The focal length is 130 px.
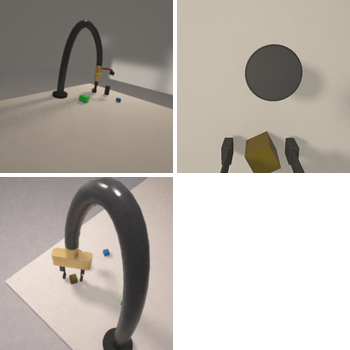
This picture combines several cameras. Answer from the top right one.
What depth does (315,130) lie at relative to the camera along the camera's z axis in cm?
16.1

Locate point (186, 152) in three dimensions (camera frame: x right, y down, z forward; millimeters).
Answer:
(-92, 78, 157)

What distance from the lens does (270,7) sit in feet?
0.426

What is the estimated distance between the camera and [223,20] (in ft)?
0.423

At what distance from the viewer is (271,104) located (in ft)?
0.495

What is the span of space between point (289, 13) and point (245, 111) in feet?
0.370

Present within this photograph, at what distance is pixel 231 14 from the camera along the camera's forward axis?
0.421 ft

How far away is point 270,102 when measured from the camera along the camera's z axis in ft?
0.494

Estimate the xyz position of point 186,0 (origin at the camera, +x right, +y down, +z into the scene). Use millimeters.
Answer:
(-76, -86, 123)

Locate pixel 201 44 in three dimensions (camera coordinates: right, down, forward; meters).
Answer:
(-0.065, -0.044, 0.132)

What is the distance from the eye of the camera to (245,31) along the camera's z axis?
133 millimetres

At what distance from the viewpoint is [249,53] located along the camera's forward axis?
0.138m

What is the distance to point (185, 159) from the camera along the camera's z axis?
0.159 m
